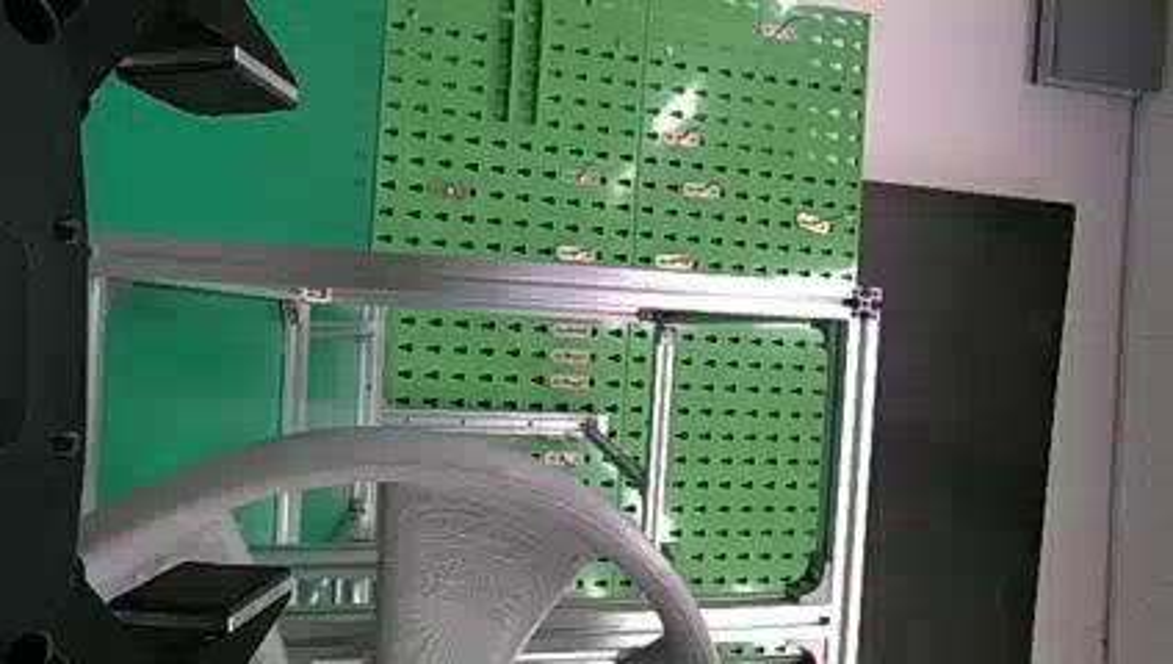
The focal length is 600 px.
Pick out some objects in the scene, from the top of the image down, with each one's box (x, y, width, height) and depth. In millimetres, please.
- gray wall box: [1037, 0, 130, 94]; 1511 mm
- green pegboard: [373, 0, 496, 279]; 1201 mm
- black panel: [860, 185, 213, 479]; 1422 mm
- aluminum frame: [91, 235, 789, 429]; 330 mm
- aluminum frame: [274, 299, 39, 246]; 650 mm
- aluminum frame: [340, 307, 47, 233]; 1073 mm
- green pegboard: [385, 313, 268, 285]; 1126 mm
- green pegboard: [667, 324, 171, 274]; 1246 mm
- aluminum frame: [642, 326, 36, 225]; 734 mm
- aluminum frame: [382, 409, 227, 31]; 1120 mm
- gray mesh chair: [83, 426, 636, 238]; 225 mm

